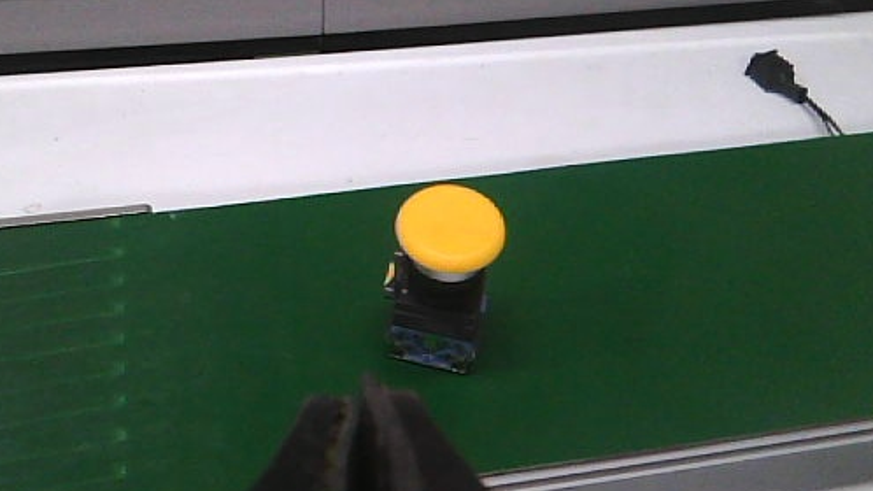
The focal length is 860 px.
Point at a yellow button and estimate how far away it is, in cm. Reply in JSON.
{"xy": [447, 225], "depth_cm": 30.1}
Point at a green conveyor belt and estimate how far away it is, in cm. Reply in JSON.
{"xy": [689, 298], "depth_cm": 37.3}
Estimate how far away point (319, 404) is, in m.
0.112
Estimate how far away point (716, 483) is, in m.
0.358
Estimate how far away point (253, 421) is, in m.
0.331
